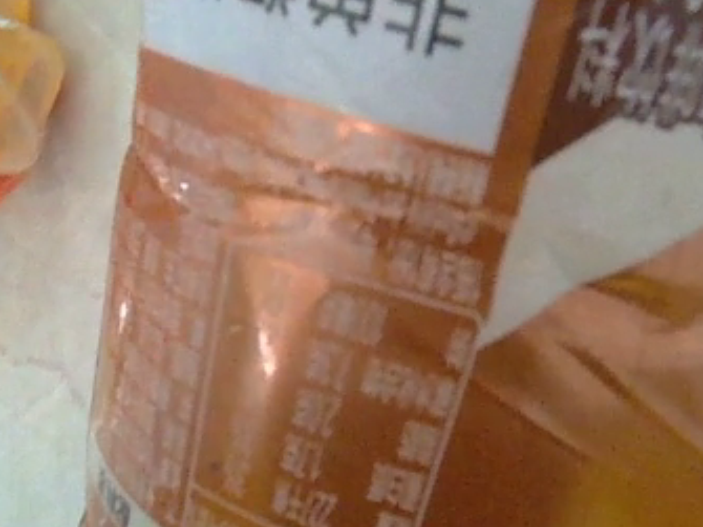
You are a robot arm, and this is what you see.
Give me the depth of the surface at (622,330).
5.0 cm

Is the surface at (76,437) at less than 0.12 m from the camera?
no

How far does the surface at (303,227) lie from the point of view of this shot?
5.3 cm

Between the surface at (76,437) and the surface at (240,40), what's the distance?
12.3 cm

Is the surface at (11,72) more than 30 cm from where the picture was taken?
no

